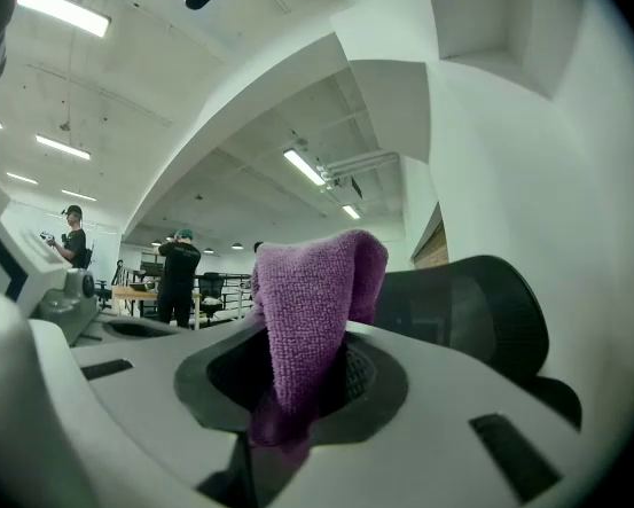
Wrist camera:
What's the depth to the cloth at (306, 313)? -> 0.07m.
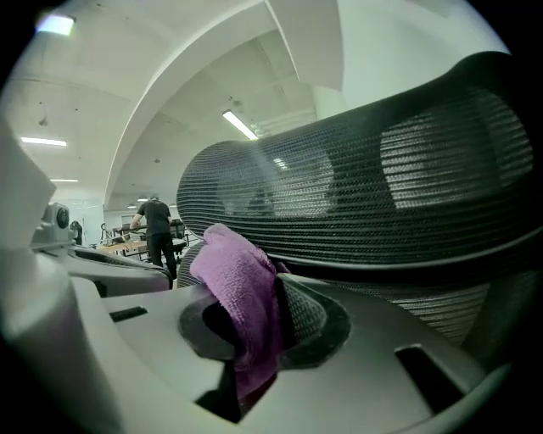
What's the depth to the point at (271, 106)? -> 2.21m.
